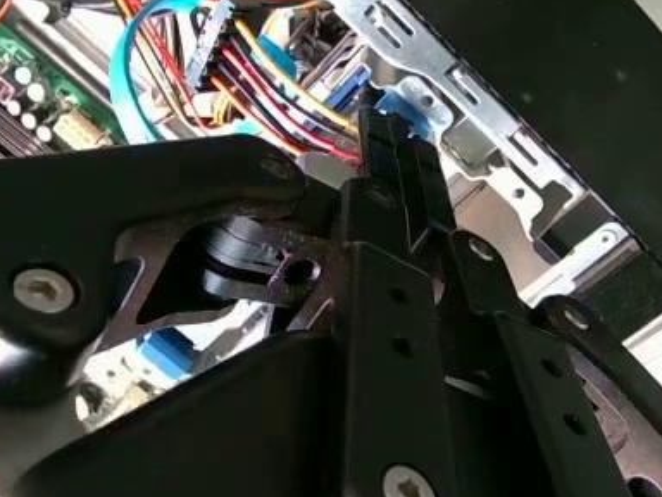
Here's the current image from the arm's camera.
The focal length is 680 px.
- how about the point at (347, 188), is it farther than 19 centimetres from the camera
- Nope.
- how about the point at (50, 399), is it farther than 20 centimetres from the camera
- Nope.
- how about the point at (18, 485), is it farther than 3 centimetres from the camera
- Yep.
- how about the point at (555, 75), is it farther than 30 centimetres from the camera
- Nope.
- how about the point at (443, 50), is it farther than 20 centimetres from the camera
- Nope.
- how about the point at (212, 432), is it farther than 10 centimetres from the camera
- Nope.
